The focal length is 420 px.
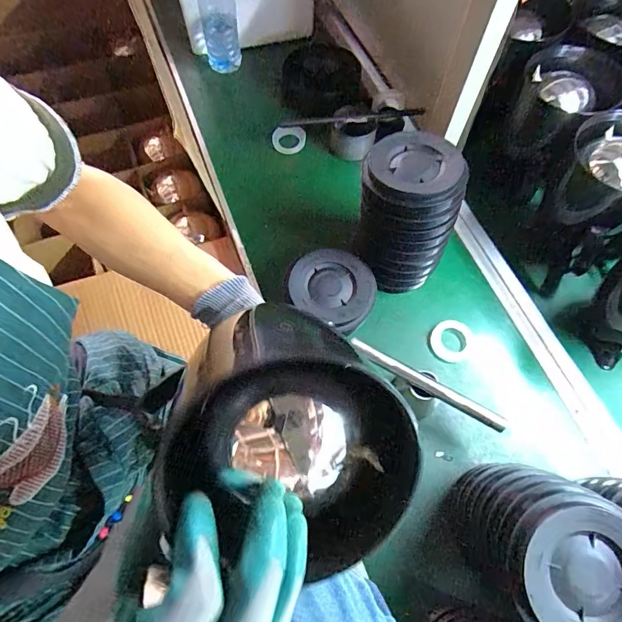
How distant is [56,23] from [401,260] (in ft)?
3.373

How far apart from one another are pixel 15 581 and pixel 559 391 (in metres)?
0.630

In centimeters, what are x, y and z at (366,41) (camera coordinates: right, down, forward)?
(11.1, -54.3, 84.0)

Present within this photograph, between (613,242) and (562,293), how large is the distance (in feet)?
0.303

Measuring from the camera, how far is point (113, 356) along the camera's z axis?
0.465 metres

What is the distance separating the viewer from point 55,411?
12.25 inches

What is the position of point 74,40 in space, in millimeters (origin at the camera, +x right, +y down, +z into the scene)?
(-562, -641, 990)

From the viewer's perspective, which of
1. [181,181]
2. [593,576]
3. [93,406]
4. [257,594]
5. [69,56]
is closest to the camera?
[257,594]

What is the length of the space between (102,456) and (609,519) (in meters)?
0.441

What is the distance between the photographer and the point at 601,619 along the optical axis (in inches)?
13.10

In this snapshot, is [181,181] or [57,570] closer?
[57,570]

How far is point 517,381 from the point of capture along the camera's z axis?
562mm

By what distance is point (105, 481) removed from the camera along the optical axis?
14.68 inches

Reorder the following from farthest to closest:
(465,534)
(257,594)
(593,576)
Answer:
1. (465,534)
2. (593,576)
3. (257,594)

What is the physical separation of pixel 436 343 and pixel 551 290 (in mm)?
203

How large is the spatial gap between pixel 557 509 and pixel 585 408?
253 mm

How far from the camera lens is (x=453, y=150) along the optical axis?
489 millimetres

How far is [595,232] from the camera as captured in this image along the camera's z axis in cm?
57.0

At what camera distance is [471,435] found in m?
0.536

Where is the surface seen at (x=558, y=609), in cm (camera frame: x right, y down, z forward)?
(19.8, 23.8, 33.4)

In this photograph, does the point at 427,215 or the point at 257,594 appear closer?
the point at 257,594

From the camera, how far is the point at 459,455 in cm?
52.8

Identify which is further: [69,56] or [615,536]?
[69,56]
